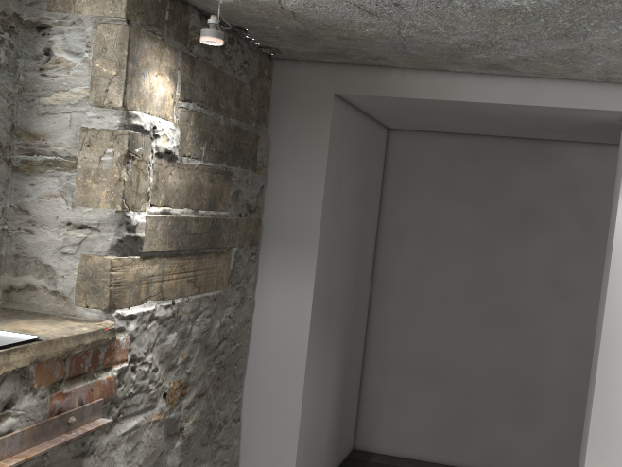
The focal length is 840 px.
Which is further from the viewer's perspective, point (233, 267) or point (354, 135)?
point (354, 135)

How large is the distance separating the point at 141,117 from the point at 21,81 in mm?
384

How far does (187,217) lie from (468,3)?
1255 mm

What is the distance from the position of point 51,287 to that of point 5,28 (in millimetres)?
798

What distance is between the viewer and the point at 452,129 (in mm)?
4832

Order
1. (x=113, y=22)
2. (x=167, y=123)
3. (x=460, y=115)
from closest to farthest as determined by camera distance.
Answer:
(x=113, y=22), (x=167, y=123), (x=460, y=115)

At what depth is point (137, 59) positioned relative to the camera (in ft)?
8.66

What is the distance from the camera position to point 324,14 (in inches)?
114

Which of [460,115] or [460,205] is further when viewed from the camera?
[460,205]

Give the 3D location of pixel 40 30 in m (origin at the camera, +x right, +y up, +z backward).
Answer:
(-0.84, 0.63, -2.68)

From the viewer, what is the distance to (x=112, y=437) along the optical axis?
2.73m

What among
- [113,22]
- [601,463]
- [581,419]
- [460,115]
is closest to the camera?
[113,22]

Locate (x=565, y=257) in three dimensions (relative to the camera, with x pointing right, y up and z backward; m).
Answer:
(1.50, -0.14, -4.87)

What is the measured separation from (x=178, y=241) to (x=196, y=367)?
568 mm

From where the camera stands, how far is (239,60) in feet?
11.2

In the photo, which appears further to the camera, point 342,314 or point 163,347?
point 342,314

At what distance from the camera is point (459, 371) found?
16.5ft

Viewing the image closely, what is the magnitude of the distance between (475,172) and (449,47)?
1903 millimetres

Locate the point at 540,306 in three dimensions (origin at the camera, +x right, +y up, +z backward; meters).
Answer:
(1.36, -0.44, -4.90)

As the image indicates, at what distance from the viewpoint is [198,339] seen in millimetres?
3309

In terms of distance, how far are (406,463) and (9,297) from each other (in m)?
3.00

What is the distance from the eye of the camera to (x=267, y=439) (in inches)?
155

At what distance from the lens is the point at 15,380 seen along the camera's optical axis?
217 centimetres
